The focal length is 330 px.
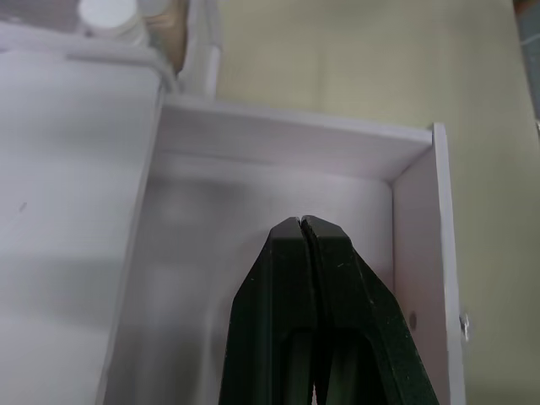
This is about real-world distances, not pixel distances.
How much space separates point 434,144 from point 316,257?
0.077m

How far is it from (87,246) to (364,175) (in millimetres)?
107

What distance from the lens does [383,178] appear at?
142 mm

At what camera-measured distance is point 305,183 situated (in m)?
0.139

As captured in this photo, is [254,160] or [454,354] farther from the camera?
[254,160]

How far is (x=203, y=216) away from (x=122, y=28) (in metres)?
0.083

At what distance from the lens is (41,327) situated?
0.285ft

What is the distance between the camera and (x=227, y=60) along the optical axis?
285 millimetres

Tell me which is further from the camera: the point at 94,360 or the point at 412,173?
the point at 412,173

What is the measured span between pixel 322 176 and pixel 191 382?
0.091 metres

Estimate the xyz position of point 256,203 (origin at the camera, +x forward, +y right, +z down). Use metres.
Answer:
(0.131, -0.005, 0.001)

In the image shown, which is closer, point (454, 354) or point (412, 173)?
point (454, 354)

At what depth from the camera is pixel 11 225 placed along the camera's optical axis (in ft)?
0.325

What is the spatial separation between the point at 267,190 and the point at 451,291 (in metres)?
0.073

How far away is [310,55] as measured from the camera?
0.290 metres

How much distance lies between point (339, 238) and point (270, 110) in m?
0.063

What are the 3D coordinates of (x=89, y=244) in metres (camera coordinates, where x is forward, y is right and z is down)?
(0.094, -0.052, 0.012)

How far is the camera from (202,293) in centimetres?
11.5

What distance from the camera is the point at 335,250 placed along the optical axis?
0.070m

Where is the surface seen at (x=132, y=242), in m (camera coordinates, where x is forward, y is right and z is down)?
(0.095, -0.040, 0.012)

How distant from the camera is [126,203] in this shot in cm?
9.7
